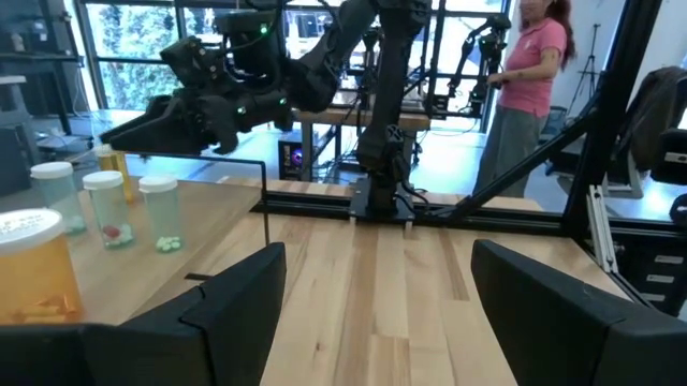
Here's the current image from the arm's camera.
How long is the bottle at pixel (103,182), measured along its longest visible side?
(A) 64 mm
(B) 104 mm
A
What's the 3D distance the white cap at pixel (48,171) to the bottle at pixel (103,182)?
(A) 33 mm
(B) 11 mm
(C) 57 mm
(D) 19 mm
C
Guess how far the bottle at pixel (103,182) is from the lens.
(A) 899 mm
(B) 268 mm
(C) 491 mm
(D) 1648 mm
B
